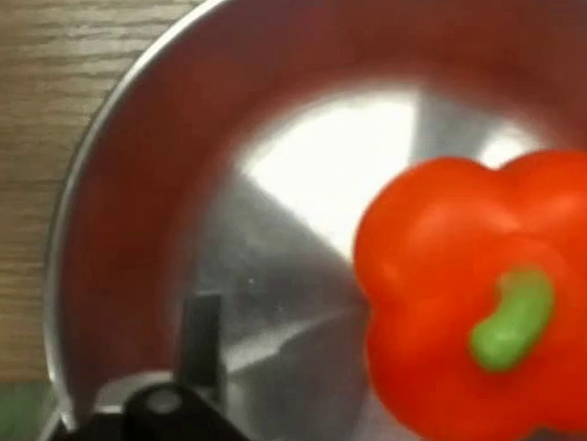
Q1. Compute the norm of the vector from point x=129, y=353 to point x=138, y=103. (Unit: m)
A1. About 0.052 meters, straight-line.

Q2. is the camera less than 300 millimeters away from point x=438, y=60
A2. yep

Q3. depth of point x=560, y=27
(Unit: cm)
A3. It's roughly 17.0 centimeters from the lens.

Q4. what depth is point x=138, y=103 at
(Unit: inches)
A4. It's roughly 6.7 inches from the lens.

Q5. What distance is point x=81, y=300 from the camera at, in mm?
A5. The depth is 174 millimeters.

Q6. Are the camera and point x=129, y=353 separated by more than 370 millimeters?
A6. nope

